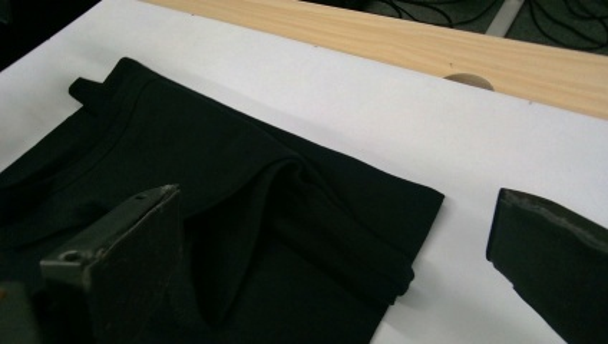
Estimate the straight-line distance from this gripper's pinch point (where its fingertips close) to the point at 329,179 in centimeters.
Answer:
10.9

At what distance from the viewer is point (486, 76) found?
11.17 inches

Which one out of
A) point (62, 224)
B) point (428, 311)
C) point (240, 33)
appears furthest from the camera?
point (240, 33)

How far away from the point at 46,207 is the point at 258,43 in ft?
0.850

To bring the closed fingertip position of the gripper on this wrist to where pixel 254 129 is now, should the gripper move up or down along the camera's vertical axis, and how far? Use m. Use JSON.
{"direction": "up", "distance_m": 0.039}

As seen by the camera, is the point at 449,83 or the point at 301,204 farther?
the point at 449,83

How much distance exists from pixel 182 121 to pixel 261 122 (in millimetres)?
77

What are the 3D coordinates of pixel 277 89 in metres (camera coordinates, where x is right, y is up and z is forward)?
(-0.025, 0.079, 0.299)

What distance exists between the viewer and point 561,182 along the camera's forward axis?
0.641 feet

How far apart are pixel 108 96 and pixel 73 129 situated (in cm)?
4.9

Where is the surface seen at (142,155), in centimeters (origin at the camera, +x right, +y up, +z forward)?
(-14.6, 1.5, 28.2)

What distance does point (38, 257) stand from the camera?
24.7cm

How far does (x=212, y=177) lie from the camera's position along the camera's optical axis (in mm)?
249

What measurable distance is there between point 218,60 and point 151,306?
320 mm

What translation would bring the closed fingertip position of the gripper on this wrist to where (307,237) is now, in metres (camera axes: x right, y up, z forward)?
(-0.006, -0.036, 0.091)

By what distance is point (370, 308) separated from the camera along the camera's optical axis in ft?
0.583

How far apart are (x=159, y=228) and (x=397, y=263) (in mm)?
143

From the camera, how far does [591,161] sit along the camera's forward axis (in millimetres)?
199

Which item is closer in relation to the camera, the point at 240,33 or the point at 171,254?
the point at 171,254

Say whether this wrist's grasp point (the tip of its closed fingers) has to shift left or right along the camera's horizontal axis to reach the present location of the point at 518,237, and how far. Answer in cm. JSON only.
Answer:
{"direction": "right", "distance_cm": 4.6}

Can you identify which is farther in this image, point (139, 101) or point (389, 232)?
point (139, 101)

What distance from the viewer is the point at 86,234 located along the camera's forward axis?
6.3cm

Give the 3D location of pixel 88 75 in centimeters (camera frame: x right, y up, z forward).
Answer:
(-27.0, 12.1, 38.8)

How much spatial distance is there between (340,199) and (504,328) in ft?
0.371

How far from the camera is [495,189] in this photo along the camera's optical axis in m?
0.202

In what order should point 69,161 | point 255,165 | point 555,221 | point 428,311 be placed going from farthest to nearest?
1. point 69,161
2. point 255,165
3. point 428,311
4. point 555,221

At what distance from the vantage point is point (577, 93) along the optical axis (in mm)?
254
